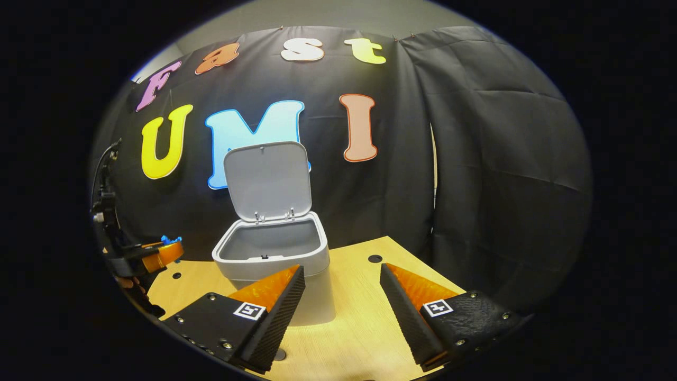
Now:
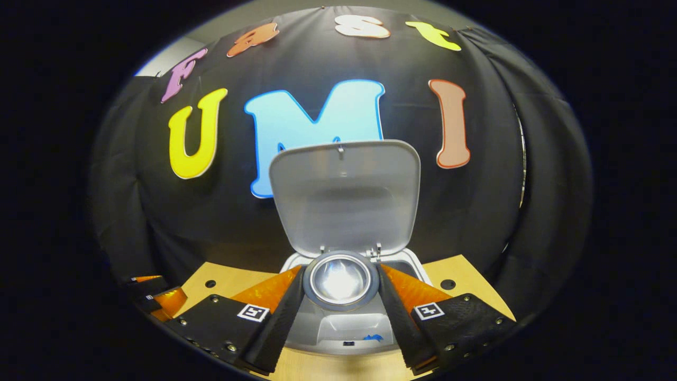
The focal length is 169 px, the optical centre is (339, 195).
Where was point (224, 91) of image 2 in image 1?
[190, 106]
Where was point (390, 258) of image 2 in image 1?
[300, 217]
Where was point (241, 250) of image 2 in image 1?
[200, 240]
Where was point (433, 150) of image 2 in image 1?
[340, 148]
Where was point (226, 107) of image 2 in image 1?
[191, 120]
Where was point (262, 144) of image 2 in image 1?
[217, 150]
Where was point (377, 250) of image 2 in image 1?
[290, 211]
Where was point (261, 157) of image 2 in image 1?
[216, 159]
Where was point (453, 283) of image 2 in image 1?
[379, 258]
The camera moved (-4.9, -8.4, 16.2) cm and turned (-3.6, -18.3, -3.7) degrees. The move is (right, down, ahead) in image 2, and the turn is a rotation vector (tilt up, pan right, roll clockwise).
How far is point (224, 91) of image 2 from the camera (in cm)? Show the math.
Match in image 1: (190, 106)
Lens distortion: too large to triangulate
Estimated depth ≈ 33.7 cm
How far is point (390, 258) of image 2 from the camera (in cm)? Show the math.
Match in image 1: (300, 217)
Lens distortion: too large to triangulate
Estimated depth ≈ 25.1 cm
